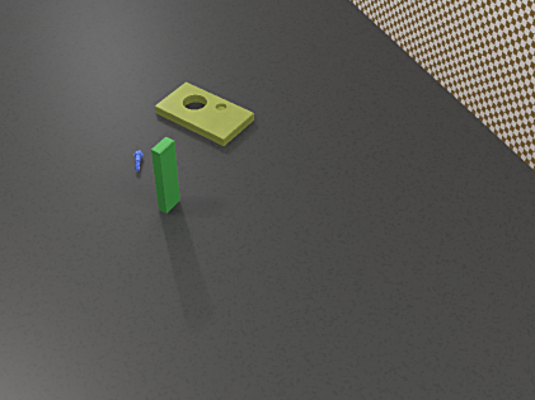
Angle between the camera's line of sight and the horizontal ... 44°
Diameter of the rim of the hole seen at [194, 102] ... 0.022 meters
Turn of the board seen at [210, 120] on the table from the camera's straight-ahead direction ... 56°
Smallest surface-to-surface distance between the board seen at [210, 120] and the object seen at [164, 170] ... 0.073 meters
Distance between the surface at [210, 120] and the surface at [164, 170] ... 0.112 meters
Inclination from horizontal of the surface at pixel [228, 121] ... 0°
